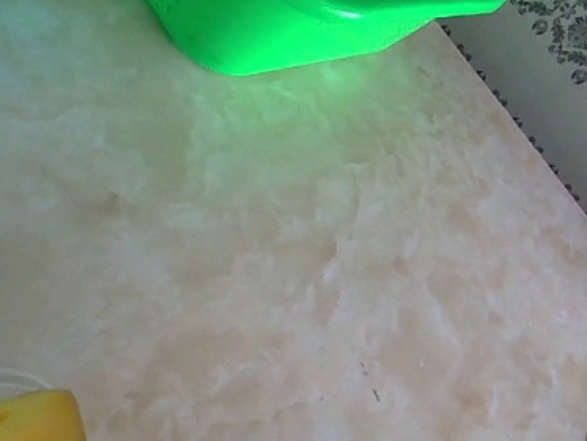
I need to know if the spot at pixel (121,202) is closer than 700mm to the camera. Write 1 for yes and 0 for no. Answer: 1
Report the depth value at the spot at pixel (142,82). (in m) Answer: approx. 0.314m
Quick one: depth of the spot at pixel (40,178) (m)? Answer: approx. 0.259m
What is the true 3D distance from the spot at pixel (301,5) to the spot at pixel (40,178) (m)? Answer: approx. 0.130m
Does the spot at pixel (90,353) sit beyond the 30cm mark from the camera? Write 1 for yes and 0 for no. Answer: 0
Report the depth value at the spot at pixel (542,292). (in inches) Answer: approx. 16.9in
